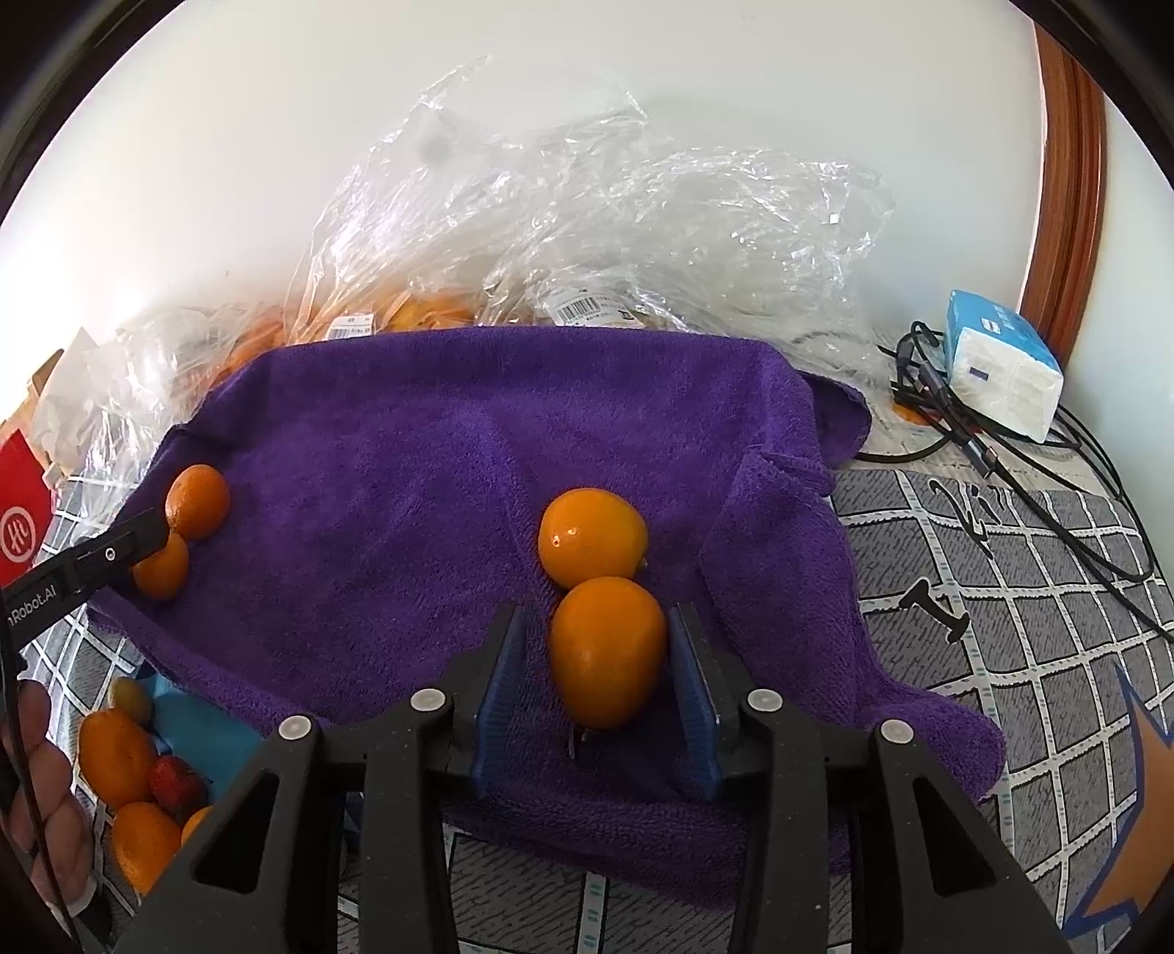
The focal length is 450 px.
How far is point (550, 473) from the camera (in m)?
0.19
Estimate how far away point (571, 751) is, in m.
0.11
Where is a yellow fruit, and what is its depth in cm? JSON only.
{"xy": [593, 534], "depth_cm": 13.2}
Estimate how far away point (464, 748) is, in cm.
6.7
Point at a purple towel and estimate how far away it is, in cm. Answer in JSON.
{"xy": [393, 472], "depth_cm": 19.4}
